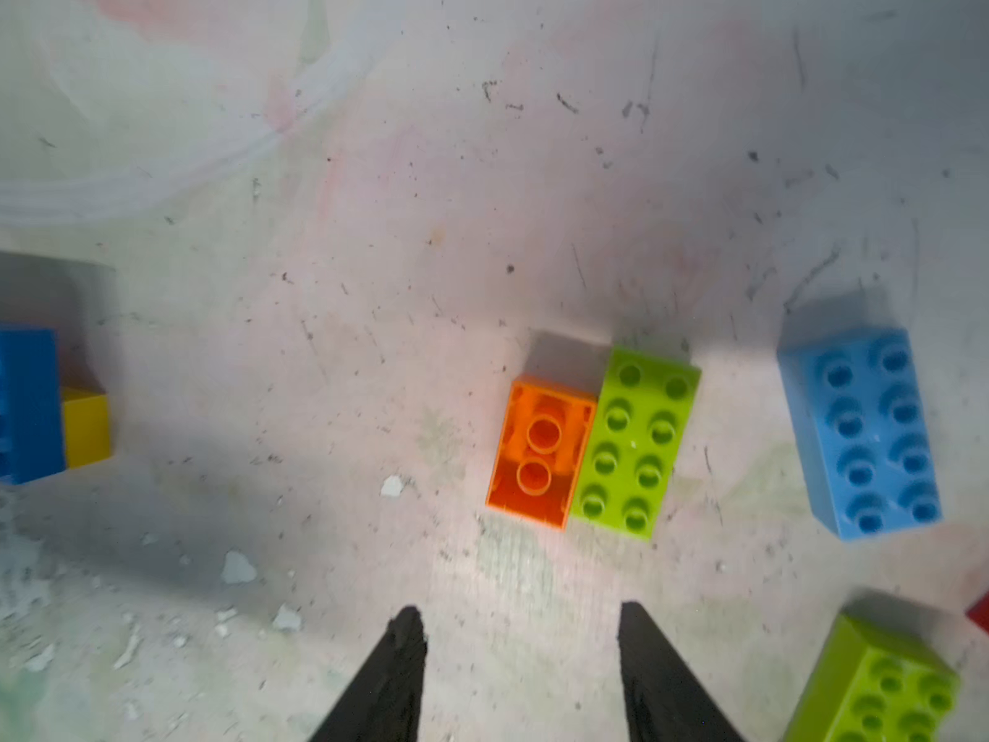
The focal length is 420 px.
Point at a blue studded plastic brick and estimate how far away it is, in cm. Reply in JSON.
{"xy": [848, 377], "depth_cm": 13.8}
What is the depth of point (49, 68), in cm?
21.0
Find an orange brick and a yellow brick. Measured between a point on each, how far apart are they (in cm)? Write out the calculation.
Orange brick: pixel (548, 413), depth ≈ 15.7 cm
Yellow brick: pixel (86, 405), depth ≈ 21.8 cm
Gap across the image ≈ 23.6 cm
Depth gap = 21.8 − 15.7 = 6.1 cm
Total distance = √(gap across the image² + depth gap²) = √(23.6² + 6.1²) = 24.4 cm
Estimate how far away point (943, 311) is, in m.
0.15
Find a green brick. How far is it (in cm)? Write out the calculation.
Pixel: (647, 395)
Edges: (607, 527), (658, 359)
Apparent size = √((658 − 607)² + (527 − 359)²) = 176 px
Real size ≈ 6.3 cm
Distance = focal length × real size ÷ apparent size = 420 × 6.3 ÷ 176 = 15.0 cm
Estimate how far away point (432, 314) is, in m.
0.19
